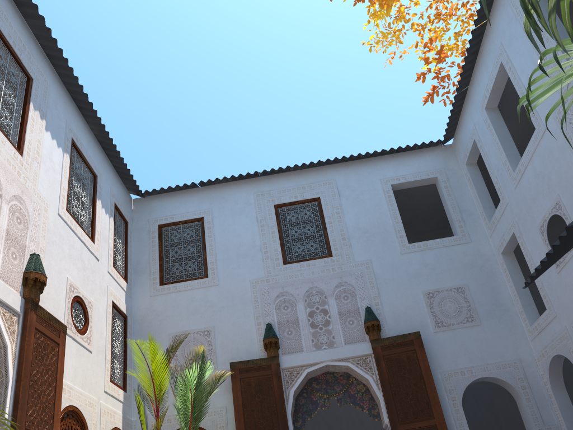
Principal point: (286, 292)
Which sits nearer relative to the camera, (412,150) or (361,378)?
(361,378)

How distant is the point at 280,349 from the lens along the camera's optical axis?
582 cm

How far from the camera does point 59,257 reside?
451cm

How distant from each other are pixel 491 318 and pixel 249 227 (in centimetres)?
327

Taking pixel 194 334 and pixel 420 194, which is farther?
pixel 420 194

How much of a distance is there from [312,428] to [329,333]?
95.0 inches

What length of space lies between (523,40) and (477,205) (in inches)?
86.3

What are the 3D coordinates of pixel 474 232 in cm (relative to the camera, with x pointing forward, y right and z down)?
(630, 241, -77)

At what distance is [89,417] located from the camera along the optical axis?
4.56m

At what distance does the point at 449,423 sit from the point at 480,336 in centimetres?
110

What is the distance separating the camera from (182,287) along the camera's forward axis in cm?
633

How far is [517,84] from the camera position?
4906 millimetres

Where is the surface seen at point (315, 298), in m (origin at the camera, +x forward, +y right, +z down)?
(6.08, 0.36, 0.08)

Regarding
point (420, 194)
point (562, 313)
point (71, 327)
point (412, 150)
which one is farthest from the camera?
point (420, 194)

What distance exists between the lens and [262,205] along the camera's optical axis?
678cm

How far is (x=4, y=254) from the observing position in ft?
11.9

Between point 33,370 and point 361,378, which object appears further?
point 361,378

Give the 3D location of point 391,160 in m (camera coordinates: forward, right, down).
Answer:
(6.94, 1.48, -1.86)

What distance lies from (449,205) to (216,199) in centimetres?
318

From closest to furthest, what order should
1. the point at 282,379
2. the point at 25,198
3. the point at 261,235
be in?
the point at 25,198
the point at 282,379
the point at 261,235

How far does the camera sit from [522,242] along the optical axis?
5354 mm

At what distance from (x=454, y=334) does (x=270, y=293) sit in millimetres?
2262

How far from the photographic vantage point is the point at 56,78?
5124mm
